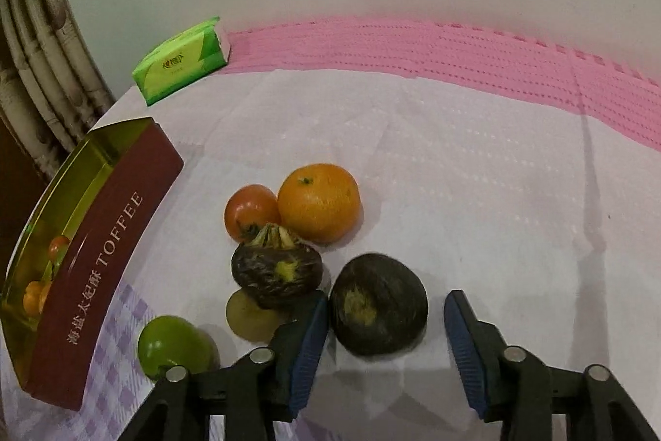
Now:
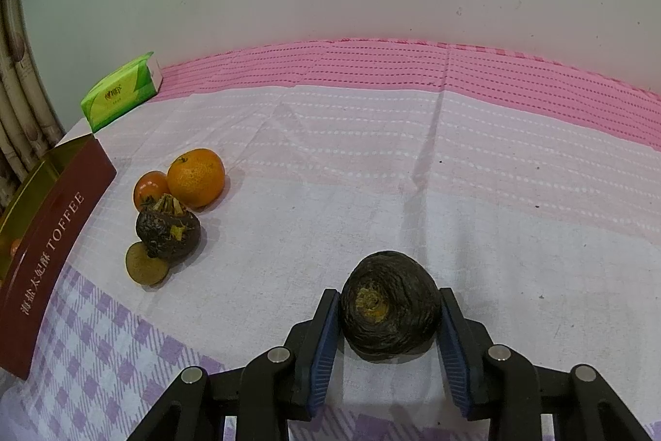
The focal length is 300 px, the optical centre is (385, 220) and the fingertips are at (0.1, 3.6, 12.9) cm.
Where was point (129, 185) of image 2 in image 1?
[205, 184]
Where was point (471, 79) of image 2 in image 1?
[603, 101]
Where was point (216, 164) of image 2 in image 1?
[352, 190]
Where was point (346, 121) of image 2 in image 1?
[495, 140]
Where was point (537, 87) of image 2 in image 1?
[658, 118]
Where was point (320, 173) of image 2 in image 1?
[483, 212]
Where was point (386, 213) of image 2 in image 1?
[563, 275]
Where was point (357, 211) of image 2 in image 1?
[534, 270]
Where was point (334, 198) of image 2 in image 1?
[506, 250]
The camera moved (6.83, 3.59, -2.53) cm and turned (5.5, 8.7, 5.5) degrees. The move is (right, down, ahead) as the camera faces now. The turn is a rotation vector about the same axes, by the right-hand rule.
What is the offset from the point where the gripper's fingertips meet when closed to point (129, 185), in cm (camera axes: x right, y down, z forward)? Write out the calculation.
Same point in image 1: (205, 184)
Lens distortion: too large to triangulate
Depth ≈ 18.9 cm
Right of the camera ≈ -22.4 cm
Down from the camera ≈ -3.1 cm
From the fingertips = (right, down, depth) − fingertips = (-22.4, -3.1, 18.9) − (0.1, 3.6, 12.9) = (-22.5, -6.7, 6.0) cm
Between the fingers? no
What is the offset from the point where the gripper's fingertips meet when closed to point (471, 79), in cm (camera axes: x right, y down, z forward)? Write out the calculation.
Same point in image 1: (603, 101)
Lens distortion: too large to triangulate
Depth ≈ 26.5 cm
Right of the camera ≈ 8.5 cm
Down from the camera ≈ -14.0 cm
From the fingertips = (right, down, depth) − fingertips = (8.5, -14.0, 26.5) − (0.1, 3.6, 12.9) = (8.4, -17.6, 13.6) cm
Between the fingers? no
